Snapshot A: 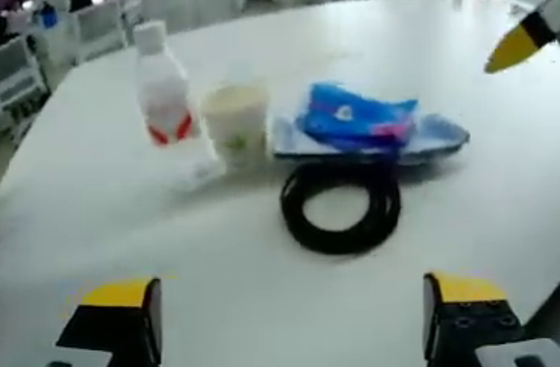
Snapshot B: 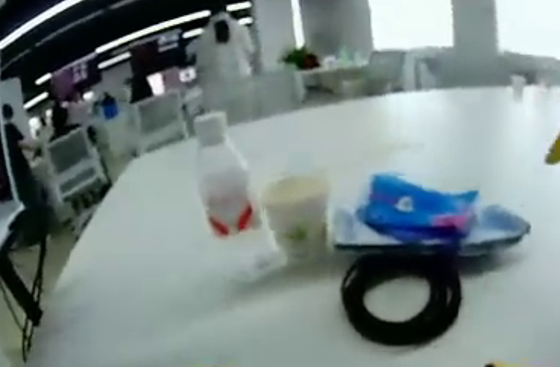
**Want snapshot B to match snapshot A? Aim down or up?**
down

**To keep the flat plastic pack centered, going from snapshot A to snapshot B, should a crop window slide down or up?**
down

